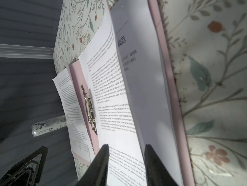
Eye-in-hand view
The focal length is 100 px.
- What distance is the files at <112, 99> from the camera at? No need to be exact. Reply in plain English.
- The distance from the camera to the files at <112, 99> is 19 cm.
